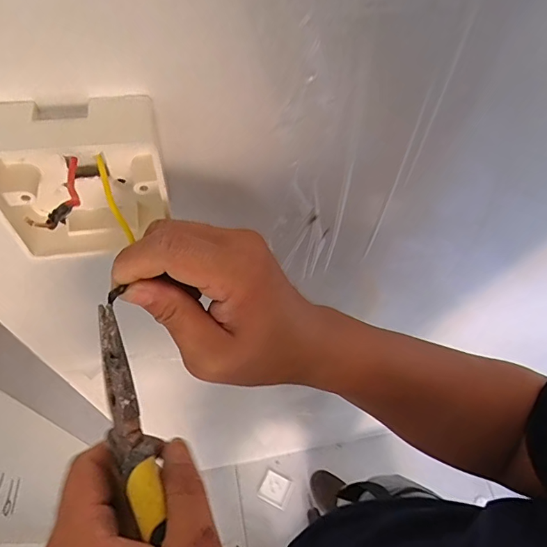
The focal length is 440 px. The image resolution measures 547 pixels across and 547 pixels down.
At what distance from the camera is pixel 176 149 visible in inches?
9.84

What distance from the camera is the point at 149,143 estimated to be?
7.98 inches

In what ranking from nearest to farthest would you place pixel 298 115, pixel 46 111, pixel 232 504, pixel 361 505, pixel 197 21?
pixel 197 21
pixel 46 111
pixel 298 115
pixel 361 505
pixel 232 504

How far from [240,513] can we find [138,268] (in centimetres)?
129.1

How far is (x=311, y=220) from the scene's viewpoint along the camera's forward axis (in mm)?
330

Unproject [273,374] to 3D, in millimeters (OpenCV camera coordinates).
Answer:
(0, 60, 263)

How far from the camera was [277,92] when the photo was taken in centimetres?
22.4

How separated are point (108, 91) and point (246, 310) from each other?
0.126m

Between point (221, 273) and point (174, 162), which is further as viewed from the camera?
point (174, 162)

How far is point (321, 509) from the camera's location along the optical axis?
127.2 centimetres

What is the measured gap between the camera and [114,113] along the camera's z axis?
0.207 meters

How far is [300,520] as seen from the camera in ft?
4.193

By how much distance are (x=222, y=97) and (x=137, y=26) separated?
0.048 meters

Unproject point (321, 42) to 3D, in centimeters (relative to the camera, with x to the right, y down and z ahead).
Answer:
(2.2, -10.6, 20.3)

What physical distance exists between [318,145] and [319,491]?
126.7cm

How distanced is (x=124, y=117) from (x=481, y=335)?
1248 millimetres

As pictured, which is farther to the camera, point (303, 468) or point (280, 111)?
point (303, 468)

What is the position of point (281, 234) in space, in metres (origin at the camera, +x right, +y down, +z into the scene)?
(0.006, -0.030, 0.338)

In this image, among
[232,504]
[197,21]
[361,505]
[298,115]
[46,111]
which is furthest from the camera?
[232,504]

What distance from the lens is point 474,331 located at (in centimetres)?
124.1

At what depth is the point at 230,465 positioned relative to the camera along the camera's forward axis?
4.492 feet

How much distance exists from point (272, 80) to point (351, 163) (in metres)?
0.091

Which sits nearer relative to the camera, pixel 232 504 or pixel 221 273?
pixel 221 273
